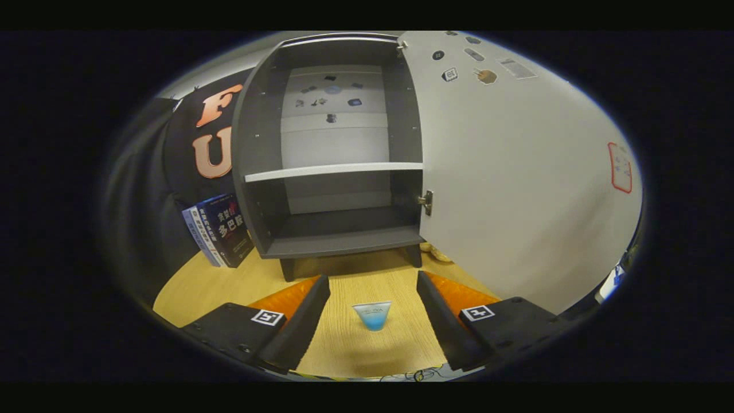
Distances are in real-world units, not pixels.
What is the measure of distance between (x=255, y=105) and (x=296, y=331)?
44.6 centimetres

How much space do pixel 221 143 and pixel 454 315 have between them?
38.38 inches

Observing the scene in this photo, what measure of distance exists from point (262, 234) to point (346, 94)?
57.8cm

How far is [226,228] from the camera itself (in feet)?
1.386

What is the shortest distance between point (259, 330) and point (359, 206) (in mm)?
666

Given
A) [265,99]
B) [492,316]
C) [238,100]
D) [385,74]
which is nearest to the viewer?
[492,316]

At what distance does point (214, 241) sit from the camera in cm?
39.3

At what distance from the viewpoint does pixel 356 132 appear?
0.585m

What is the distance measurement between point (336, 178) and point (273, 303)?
60.1cm

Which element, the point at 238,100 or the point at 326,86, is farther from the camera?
the point at 326,86

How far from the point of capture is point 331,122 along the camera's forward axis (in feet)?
1.826

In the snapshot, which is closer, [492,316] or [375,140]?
[492,316]

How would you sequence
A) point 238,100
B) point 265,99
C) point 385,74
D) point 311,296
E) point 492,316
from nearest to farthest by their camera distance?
point 492,316 → point 311,296 → point 238,100 → point 265,99 → point 385,74

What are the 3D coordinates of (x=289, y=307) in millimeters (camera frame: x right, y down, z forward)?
(-46, 60, 86)

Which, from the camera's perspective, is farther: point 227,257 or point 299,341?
point 227,257

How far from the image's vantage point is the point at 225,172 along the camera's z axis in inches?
25.01

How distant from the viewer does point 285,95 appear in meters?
0.481

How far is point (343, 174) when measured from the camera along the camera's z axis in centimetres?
64.6

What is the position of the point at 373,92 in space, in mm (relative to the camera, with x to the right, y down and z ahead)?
(6, -501, 542)

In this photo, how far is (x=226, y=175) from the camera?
64.0 centimetres

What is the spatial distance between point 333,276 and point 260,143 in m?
0.403

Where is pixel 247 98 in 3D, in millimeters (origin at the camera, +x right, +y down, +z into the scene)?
(-239, -255, 232)

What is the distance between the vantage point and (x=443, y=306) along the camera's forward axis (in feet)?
0.280
